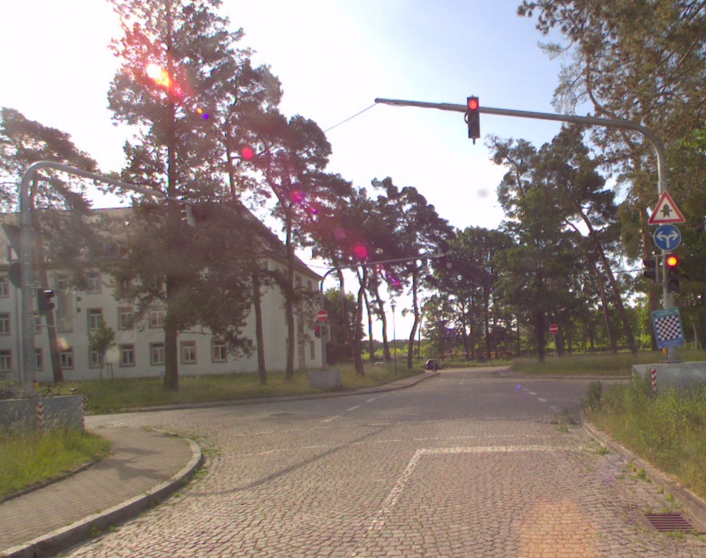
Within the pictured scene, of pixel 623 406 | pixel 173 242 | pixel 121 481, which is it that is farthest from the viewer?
pixel 173 242

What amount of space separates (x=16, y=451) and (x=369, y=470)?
232 inches

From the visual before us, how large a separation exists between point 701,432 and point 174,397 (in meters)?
25.2

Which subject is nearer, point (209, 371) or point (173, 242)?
point (173, 242)

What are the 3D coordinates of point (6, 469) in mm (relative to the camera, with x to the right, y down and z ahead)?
(-4644, 2652, 8661)

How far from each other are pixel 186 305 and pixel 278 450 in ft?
55.9

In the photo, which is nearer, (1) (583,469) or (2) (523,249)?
(1) (583,469)

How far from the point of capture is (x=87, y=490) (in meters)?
7.87

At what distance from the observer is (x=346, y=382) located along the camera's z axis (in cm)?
3417

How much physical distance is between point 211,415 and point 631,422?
49.2ft

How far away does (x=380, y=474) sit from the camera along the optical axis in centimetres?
740

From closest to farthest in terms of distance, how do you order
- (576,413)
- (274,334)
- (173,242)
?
(576,413) < (173,242) < (274,334)

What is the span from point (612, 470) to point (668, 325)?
38.3 metres

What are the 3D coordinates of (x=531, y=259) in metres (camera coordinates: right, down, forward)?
(13.34, -1.52, 40.41)

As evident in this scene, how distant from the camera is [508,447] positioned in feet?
28.3

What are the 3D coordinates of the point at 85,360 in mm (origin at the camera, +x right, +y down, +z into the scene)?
(-24447, 8008, 59089)

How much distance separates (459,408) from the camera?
51.3 ft

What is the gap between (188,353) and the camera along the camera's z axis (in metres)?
57.1

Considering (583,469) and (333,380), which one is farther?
(333,380)

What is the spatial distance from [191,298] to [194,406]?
530cm

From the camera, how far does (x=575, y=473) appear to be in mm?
6396

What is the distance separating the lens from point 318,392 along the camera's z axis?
28.6m

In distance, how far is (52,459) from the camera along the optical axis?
972 centimetres
